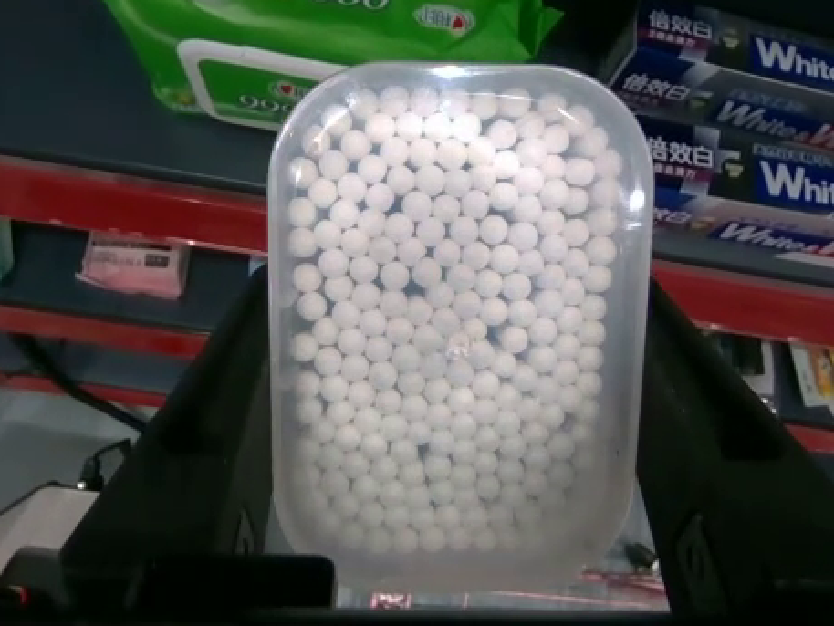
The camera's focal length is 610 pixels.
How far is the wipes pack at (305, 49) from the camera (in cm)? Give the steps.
True size ≈ 19.0 cm
Edges: (135, 49), (537, 49)
Size in the image = 537 − 135 = 402 px
Depth = focal length × true size ÷ size in the image = 610 × 19.0 ÷ 402 = 28.8 cm
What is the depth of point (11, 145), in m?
0.338
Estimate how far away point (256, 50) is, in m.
0.272
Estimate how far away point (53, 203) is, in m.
0.354
